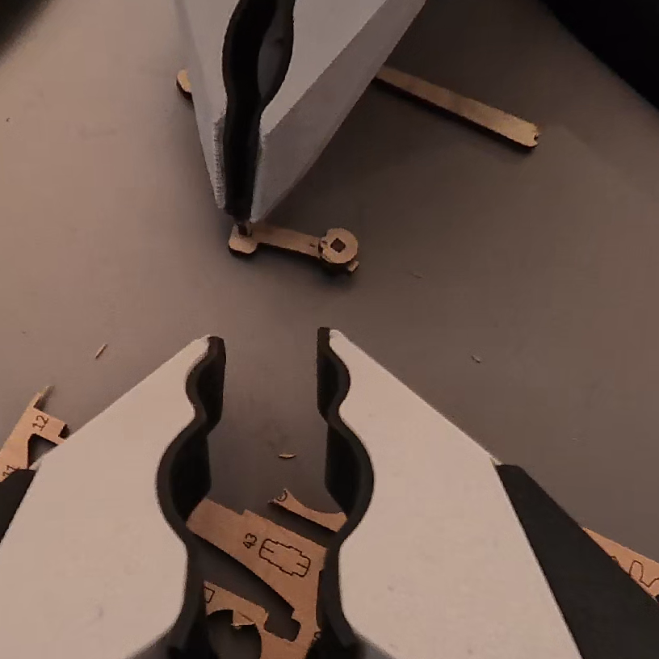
Q1. Estimate, in the real 3D scene, the distance from pixel column 334, row 32 to pixel column 253, row 463.
A1. approx 0.102m

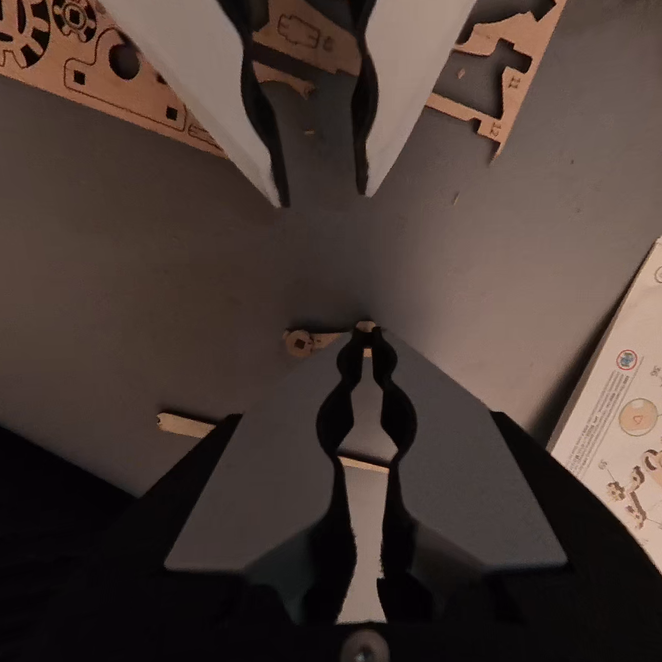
Q2. Estimate, in the real 3D scene, the distance from pixel column 53, row 322 to pixel column 228, row 176.
A2. approx 0.094m

